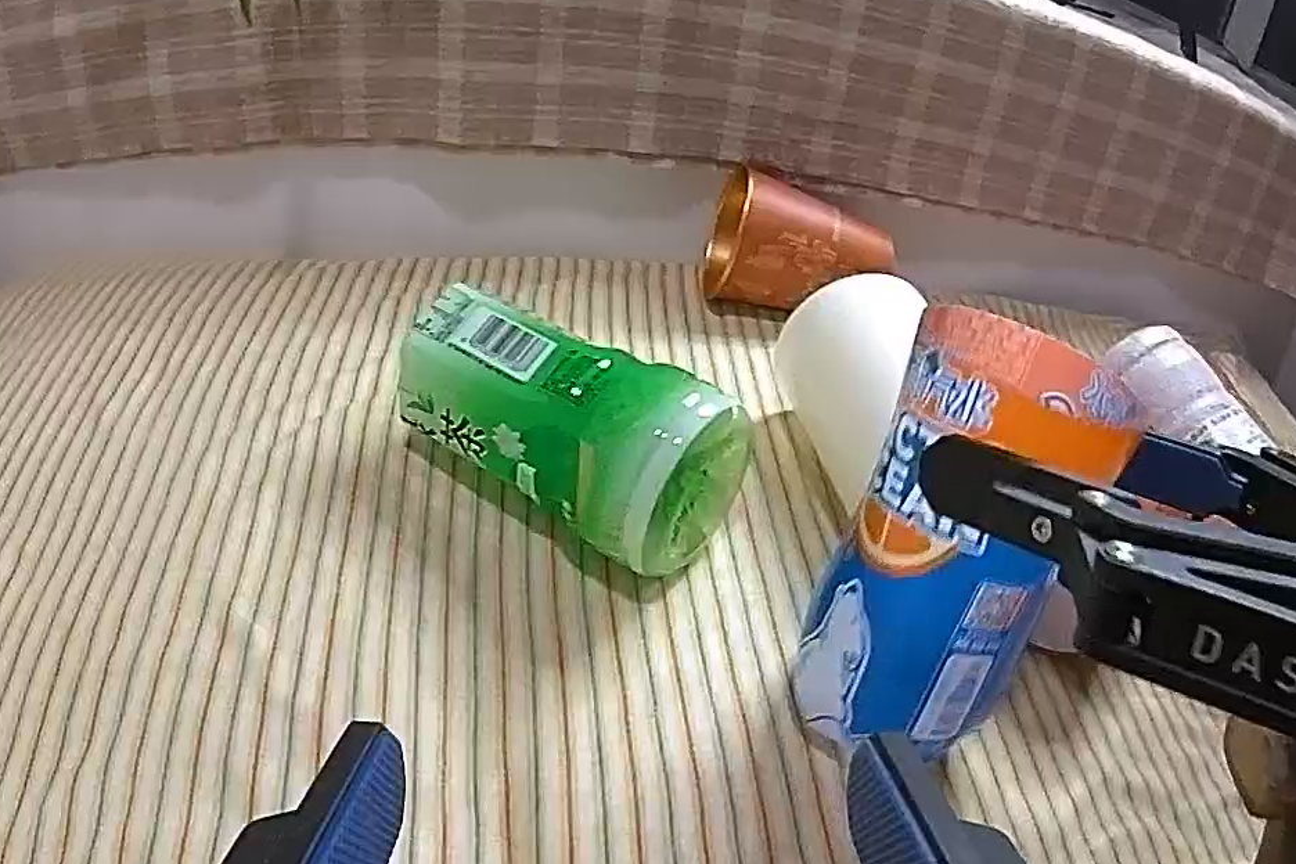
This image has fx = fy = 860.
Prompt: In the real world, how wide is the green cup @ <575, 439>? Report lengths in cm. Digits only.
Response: 5.8

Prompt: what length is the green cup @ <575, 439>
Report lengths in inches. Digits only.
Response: 5.1

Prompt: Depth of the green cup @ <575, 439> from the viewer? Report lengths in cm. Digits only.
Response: 26.6

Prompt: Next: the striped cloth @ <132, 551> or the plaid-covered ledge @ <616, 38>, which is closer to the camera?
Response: striped cloth

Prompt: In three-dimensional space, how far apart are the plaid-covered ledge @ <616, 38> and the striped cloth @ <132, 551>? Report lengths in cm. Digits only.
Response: 31.4

